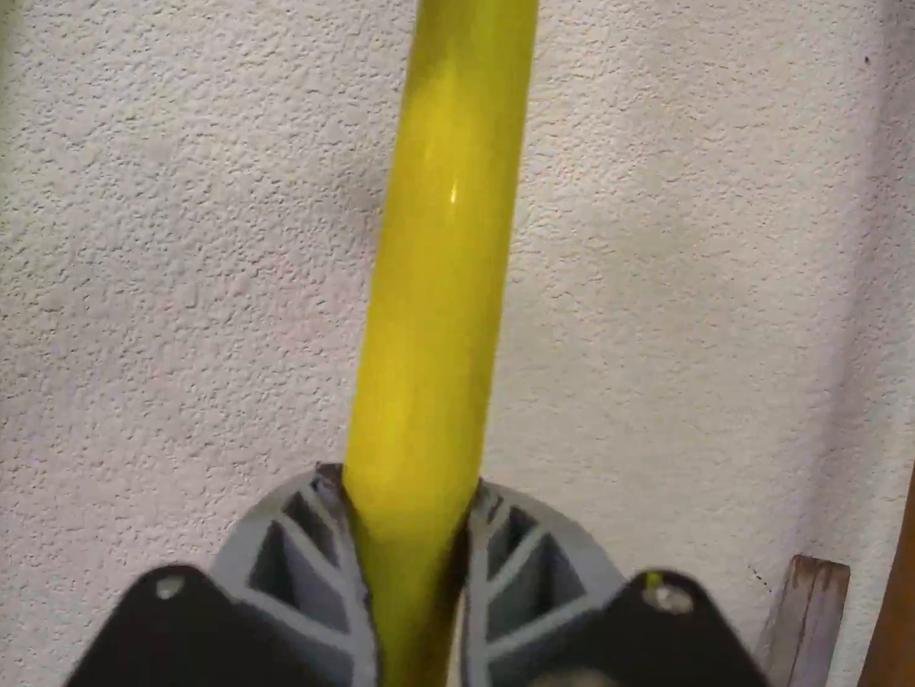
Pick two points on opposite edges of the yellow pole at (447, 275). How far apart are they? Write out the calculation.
Actual size ≈ 2.4 cm
Edge pixels: (376, 265), (503, 284)
Size in pixels = √((503 − 376)² + (284 − 265)²) = 128 px
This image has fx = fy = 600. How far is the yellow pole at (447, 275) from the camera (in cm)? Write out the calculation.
Distance = focal length × actual size ÷ size in pixels = 600 × 2.4 ÷ 128 = 11.2 cm
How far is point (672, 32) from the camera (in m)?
0.233
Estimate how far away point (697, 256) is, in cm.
23.4
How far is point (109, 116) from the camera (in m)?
0.230
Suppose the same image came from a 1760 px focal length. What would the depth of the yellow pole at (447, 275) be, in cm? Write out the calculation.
Distance = focal length × actual size ÷ size in pixels = 1760 × 2.4 ÷ 128 = 33.0 cm
